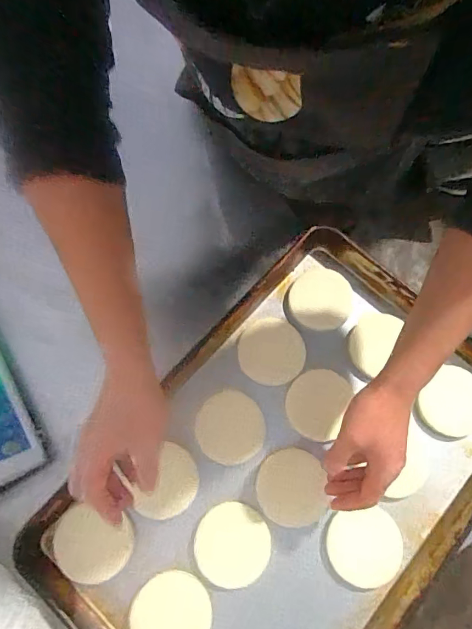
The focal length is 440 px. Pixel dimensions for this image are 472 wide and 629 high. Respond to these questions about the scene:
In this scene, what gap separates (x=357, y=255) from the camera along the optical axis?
2.097ft

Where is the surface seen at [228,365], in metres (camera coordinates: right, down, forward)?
(-0.011, 0.074, 0.628)

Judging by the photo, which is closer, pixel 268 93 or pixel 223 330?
pixel 268 93

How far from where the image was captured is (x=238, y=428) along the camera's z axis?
1.988ft

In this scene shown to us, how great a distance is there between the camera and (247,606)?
2.189 ft

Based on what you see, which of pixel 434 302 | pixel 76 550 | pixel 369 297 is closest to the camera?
pixel 434 302

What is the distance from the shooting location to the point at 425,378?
453 mm

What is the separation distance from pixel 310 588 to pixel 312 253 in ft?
1.694

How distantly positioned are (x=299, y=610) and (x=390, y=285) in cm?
50.3

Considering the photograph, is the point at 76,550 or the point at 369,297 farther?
the point at 369,297

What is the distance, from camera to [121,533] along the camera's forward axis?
1.820 feet

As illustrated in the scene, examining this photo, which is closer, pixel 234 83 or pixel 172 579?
pixel 234 83

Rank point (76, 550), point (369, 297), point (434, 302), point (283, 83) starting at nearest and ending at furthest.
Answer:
point (283, 83), point (434, 302), point (76, 550), point (369, 297)

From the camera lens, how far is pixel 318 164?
2.056ft

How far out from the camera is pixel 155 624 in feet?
1.731

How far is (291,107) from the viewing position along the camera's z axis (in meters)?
0.392

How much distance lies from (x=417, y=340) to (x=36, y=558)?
50.0 centimetres

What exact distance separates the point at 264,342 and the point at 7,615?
44.1 cm

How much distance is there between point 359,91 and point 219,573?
0.599 metres

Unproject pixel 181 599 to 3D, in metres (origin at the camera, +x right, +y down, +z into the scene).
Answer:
(-0.067, 0.355, 0.544)

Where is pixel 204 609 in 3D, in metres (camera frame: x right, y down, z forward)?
(-0.039, 0.368, 0.545)

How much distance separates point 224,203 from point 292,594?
622 millimetres

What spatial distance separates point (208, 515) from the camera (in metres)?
0.575
